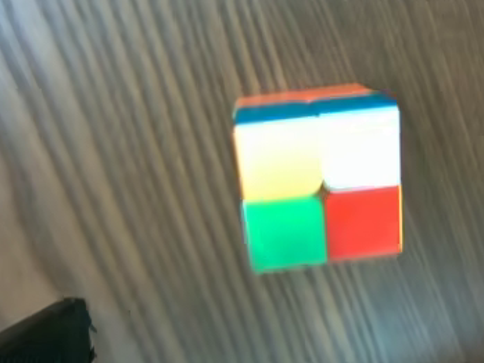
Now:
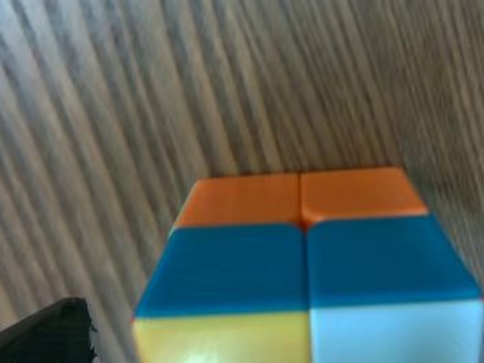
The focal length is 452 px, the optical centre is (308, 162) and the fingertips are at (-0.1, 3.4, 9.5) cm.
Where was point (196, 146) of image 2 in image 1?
[236, 76]
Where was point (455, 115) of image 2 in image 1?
[386, 51]
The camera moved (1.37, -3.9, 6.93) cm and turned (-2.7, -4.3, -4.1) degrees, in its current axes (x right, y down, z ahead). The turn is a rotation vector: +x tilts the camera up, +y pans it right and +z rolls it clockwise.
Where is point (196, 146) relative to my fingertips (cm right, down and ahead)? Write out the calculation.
Same point in image 1: (236, 76)
Lens distortion: small
With the camera's turn undone = (236, 76) rotated by (2.7, 4.3, 4.1) degrees = (277, 51)
Shift in y = 51 - 146 = -95 px
Pixels from centre = 51 - 162 = -111 px
Depth = (focal length * move down - pixels from centre * move ahead) / shift = (452 * (-3.9) - (-111) * 6.93) / (-95) = (-1762.8 - (-769.23)) / (-95) = -993.57 / (-95) = 10.5 cm
Right of the camera = (x - centre x) * depth / focal length = (196 - 308) * 10.5 / 452 = -2.6 cm
Down from the camera = (y - centre y) * depth / focal length = (146 - 162) * 10.5 / 452 = -0.4 cm
From the fingertips = (right, down, depth) - fingertips = (-2.6, -0.4, 10.5) - (-0.1, 3.4, 9.5) = (-2.5, -3.8, 1.0) cm
Between the fingers? no
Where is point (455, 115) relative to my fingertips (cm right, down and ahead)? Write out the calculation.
Same point in image 1: (386, 51)
Lens distortion: small
With the camera's turn undone = (386, 51) rotated by (2.7, 4.3, 4.1) degrees = (431, 33)
Shift in y = 33 - 115 = -82 px
Pixels from centre = 33 - 162 = -129 px
Depth = (focal length * move down - pixels from centre * move ahead) / shift = (452 * (-3.9) - (-129) * 6.93) / (-82) = (-1762.8 - (-893.97)) / (-82) = -868.83 / (-82) = 10.6 cm
Right of the camera = (x - centre x) * depth / focal length = (455 - 308) * 10.6 / 452 = 3.4 cm
Down from the camera = (y - centre y) * depth / focal length = (115 - 162) * 10.6 / 452 = -1.1 cm
From the fingertips = (right, down, depth) - fingertips = (3.4, -1.1, 10.6) - (-0.1, 3.4, 9.5) = (3.5, -4.5, 1.1) cm
Between the fingers? no
